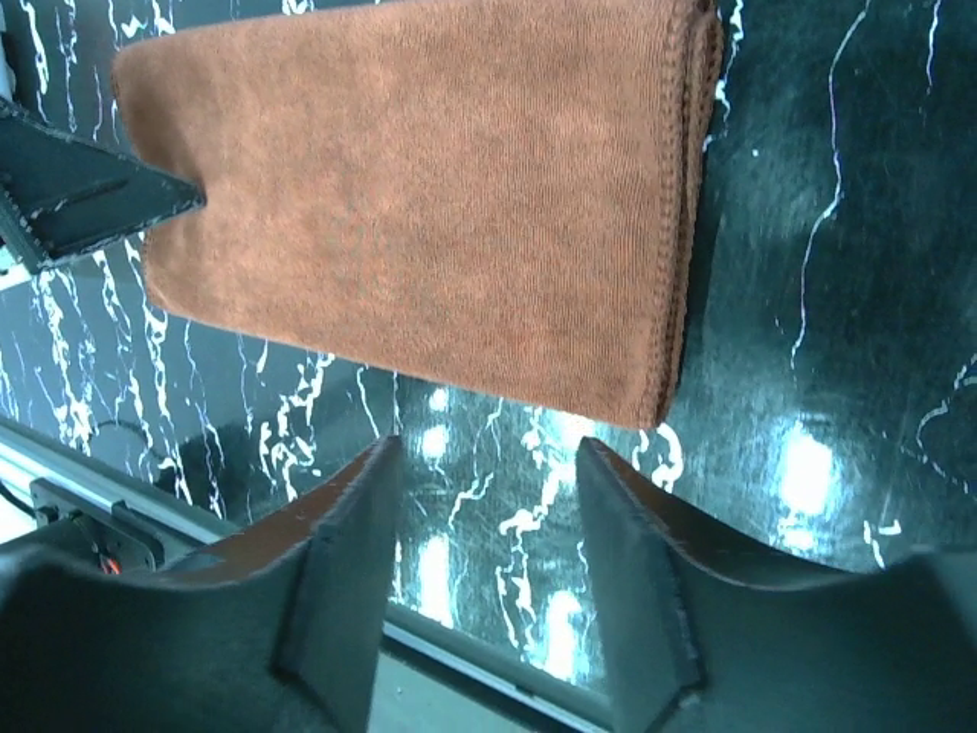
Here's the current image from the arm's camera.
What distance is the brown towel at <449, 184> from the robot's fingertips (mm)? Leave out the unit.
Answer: 128
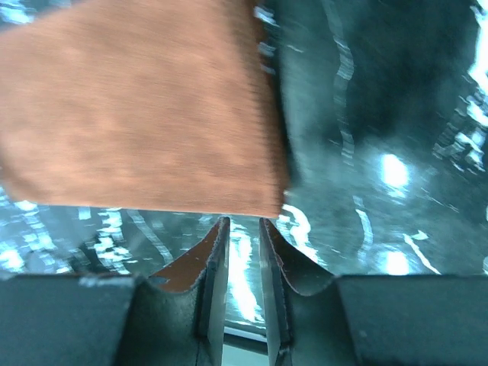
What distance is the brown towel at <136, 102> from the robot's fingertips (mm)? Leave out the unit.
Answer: 115
